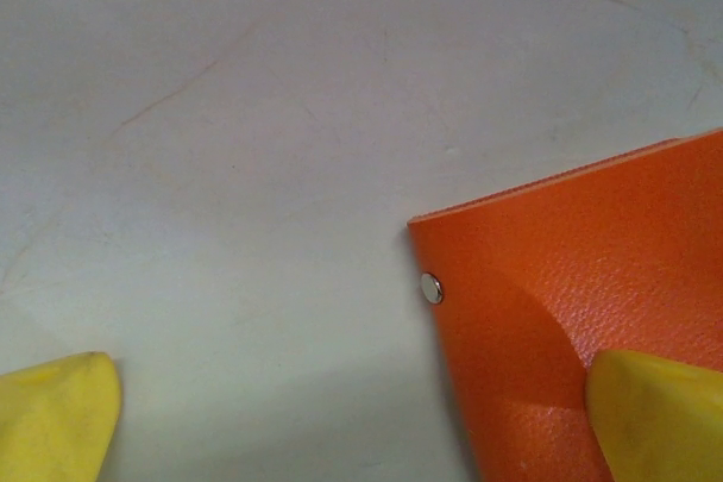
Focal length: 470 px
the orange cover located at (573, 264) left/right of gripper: right
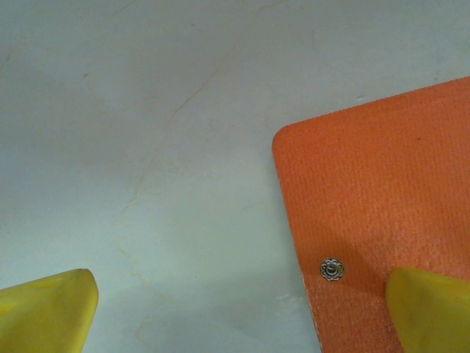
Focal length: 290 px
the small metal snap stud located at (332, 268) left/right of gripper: right
